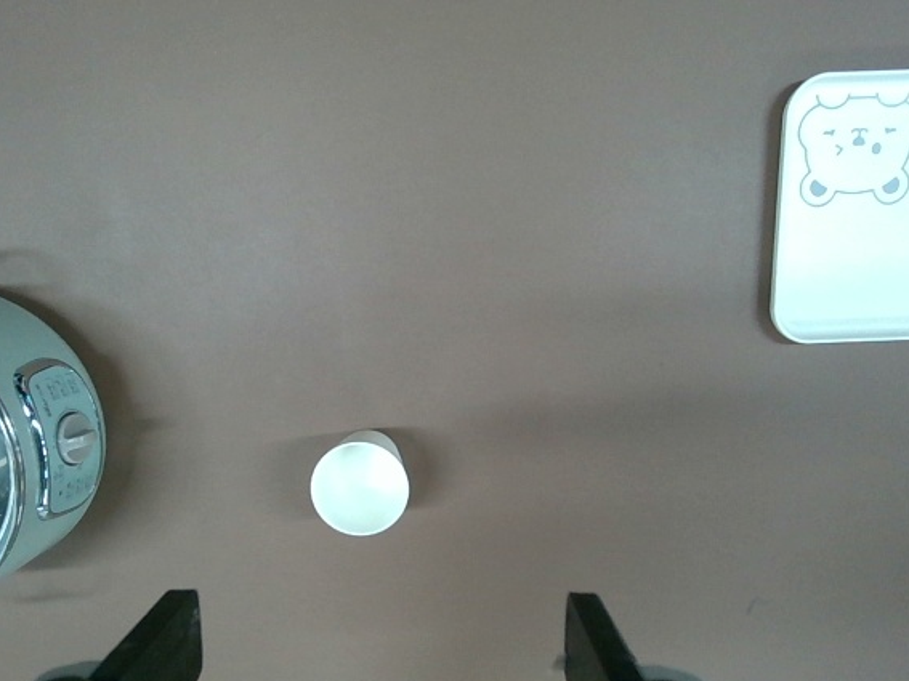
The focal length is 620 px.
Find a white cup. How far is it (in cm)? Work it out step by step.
Position in the image: (358, 481)
Endpoints: (326, 521), (398, 450)
Size in pixels = sqrt((398 - 326)^2 + (521 - 450)^2) = 101 px
Physical size ≈ 8.1 cm
Depth = focal length * physical size / size in pixels = 620 * 8.1 / 101 = 49.7 cm
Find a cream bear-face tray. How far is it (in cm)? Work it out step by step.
Position in the image: (853, 199)
Endpoints: (850, 72), (850, 340)
Size in pixels = 340 - 72 = 268 px
Physical size ≈ 22.2 cm
Depth = focal length * physical size / size in pixels = 620 * 22.2 / 268 = 51.4 cm
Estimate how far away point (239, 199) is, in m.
0.528
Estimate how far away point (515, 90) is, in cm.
51.4
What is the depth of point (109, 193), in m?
0.526
